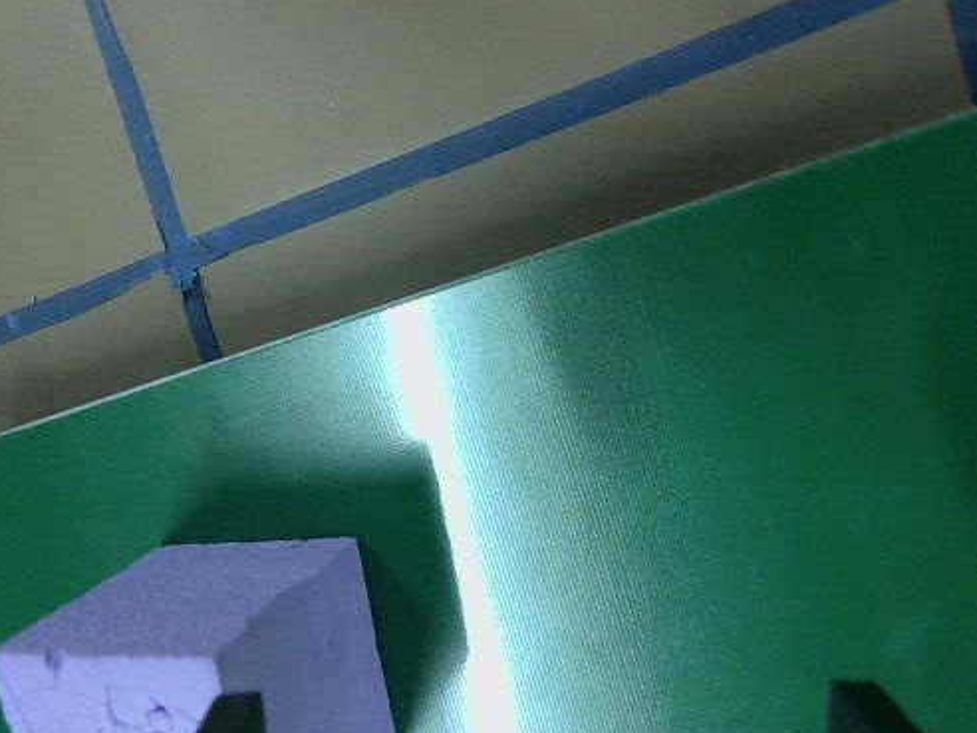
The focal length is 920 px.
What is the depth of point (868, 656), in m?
0.191
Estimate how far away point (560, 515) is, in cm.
20.6
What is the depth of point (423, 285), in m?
0.284
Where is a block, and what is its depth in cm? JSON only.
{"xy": [106, 688], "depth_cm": 18.4}
